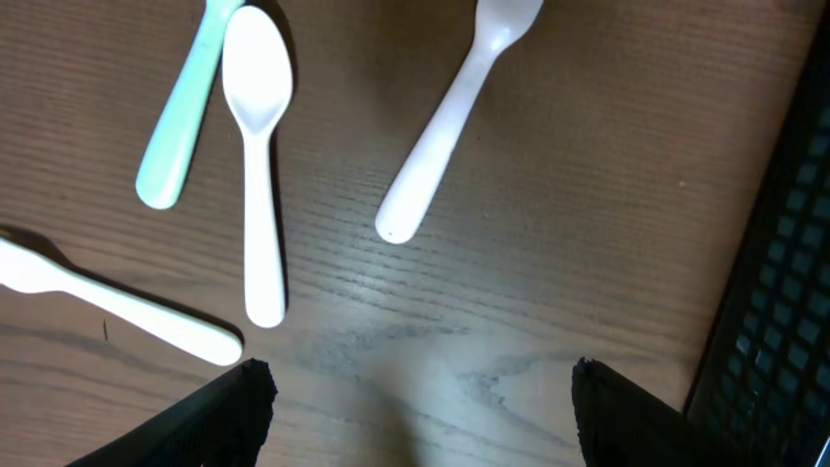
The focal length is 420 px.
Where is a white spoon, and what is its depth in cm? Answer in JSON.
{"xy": [257, 155], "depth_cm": 20.5}
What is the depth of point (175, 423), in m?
0.064
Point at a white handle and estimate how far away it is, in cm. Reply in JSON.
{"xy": [117, 305], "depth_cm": 23.5}
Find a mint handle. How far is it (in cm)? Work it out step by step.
Pixel: (180, 123)
Edges: (170, 94), (205, 106)
Apparent size = sqrt((205 - 170)**2 + (106 - 94)**2) = 37 px
Actual size ~ 1.7 cm
Depth = focal length * actual size / apparent size = 420 * 1.7 / 37 = 19.3 cm
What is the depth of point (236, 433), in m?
0.082
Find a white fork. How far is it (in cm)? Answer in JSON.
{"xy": [446, 130], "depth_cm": 20.3}
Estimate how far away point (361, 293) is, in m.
0.233
